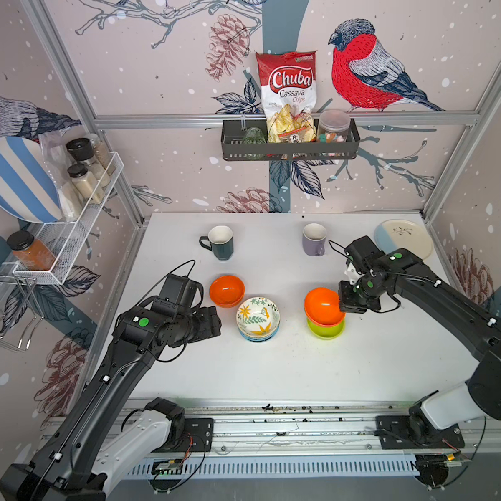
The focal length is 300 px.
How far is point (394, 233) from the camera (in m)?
1.17
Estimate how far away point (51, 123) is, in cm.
81.2
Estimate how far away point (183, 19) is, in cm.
77.8
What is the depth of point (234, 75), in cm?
88.4
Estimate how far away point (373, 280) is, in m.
0.61
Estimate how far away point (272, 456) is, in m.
0.72
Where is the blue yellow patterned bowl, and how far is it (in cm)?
(267, 338), 84.1 cm
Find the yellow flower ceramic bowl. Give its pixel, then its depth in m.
(255, 316), 0.898 m
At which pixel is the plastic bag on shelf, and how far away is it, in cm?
(55, 144), 72.3 cm
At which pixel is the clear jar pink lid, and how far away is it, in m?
(334, 125), 0.829 m
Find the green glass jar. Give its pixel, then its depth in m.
(253, 136), 0.946 m
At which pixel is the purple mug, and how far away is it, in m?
(314, 234), 1.080 m
